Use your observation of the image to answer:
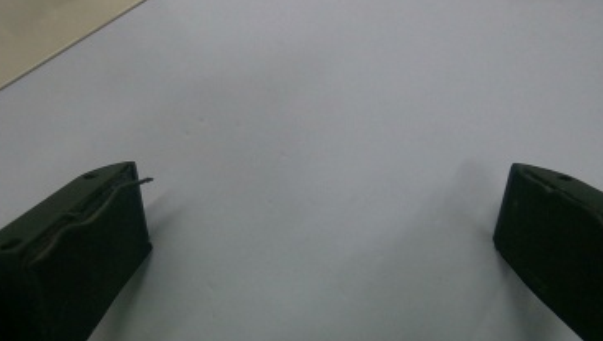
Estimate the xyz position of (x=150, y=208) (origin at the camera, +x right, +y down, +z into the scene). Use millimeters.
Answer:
(-41, 10, 96)

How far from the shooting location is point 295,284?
0.089m

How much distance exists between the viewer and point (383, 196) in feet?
0.328

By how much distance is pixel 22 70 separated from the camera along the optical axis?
114mm

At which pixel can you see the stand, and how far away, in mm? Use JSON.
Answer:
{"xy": [23, 33], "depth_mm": 120}

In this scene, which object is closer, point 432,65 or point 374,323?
point 374,323

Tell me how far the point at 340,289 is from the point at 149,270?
0.049m

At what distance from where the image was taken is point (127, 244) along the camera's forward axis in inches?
2.96

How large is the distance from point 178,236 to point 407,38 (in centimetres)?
9.9

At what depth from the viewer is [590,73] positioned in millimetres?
121

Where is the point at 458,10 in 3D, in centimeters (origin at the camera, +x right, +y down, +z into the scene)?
(5.7, -5.8, 13.1)

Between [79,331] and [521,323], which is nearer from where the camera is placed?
[79,331]

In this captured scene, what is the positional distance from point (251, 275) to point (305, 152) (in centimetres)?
3.8

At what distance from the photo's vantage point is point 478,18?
0.130 meters

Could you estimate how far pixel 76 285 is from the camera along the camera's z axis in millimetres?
61

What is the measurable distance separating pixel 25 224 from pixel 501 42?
14.5 centimetres

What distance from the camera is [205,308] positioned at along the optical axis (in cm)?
8.6

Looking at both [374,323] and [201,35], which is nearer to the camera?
[374,323]
